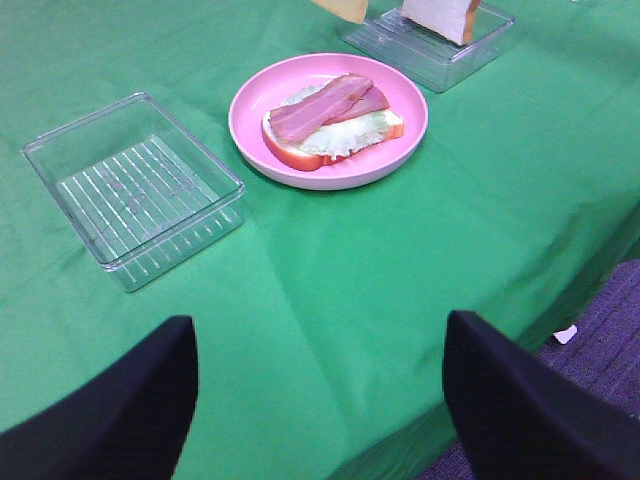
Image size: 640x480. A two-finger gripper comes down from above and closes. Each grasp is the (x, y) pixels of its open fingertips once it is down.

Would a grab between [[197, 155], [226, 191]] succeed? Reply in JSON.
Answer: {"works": false, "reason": "too_narrow"}

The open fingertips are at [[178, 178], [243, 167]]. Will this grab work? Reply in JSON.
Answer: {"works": true}

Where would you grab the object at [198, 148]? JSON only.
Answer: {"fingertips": [[173, 167], [214, 146]]}

